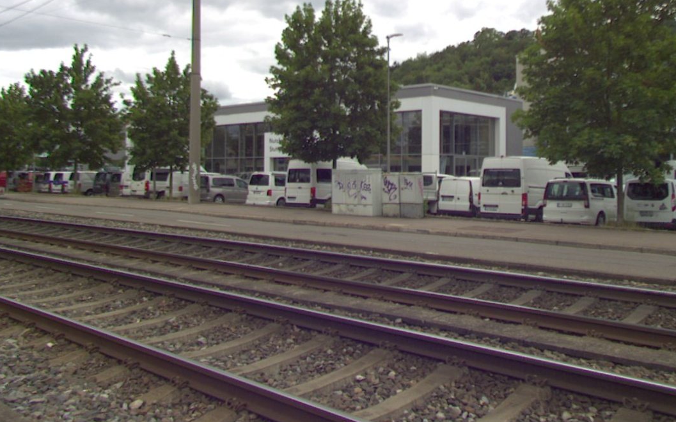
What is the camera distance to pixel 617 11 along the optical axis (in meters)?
15.6

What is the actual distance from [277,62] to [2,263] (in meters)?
17.7

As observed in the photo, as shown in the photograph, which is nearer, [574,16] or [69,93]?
[574,16]

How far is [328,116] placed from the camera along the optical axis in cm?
2429

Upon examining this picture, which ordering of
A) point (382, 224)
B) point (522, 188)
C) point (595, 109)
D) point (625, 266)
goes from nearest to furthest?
point (625, 266) < point (595, 109) < point (382, 224) < point (522, 188)

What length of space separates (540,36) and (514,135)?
27.3 meters

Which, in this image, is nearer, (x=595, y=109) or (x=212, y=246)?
(x=212, y=246)

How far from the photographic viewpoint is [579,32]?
1620 cm

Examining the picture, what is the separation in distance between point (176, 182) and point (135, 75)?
22.6ft

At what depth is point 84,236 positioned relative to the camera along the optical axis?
14925 mm

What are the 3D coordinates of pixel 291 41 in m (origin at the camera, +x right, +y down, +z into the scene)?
(-1.83, -6.55, 25.00)

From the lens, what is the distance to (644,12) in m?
15.2

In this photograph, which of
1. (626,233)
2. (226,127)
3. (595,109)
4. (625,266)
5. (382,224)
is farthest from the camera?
(226,127)

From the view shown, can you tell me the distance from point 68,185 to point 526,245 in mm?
40580

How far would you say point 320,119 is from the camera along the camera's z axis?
24.2 m

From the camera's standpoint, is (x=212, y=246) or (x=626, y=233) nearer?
(x=212, y=246)

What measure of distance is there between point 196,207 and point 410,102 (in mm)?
15904

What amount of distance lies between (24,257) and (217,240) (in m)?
3.27

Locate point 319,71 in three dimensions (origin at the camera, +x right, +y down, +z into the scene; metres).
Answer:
(-0.67, -5.04, 23.43)

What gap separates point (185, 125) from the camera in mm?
33341

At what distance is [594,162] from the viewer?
55.1 ft

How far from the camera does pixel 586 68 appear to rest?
1567 centimetres

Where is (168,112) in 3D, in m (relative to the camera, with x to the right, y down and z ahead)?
(-8.74, -4.96, 33.24)
